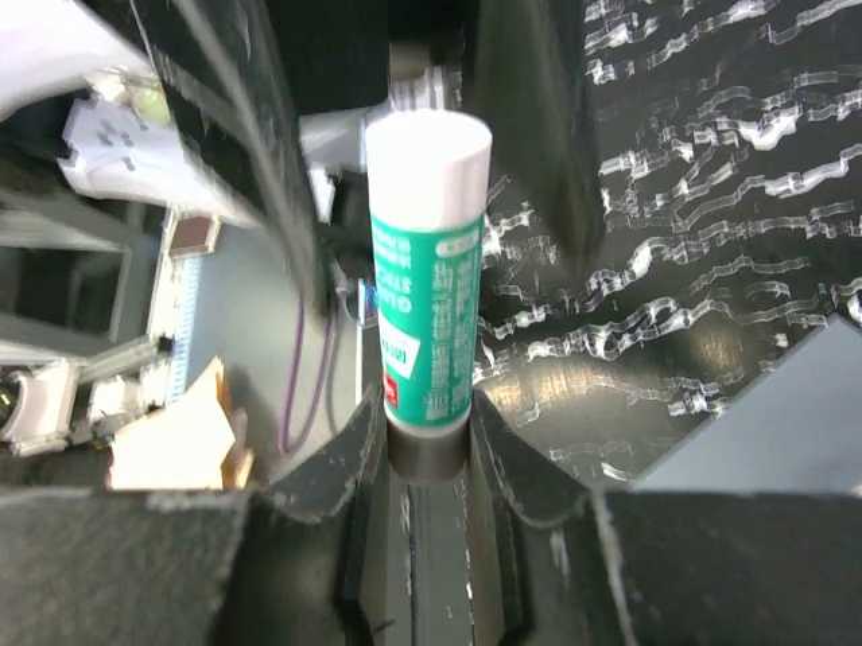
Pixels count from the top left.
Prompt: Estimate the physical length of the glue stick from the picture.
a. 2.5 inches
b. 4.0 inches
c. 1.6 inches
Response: a

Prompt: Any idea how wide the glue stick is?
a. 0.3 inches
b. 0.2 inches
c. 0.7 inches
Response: c

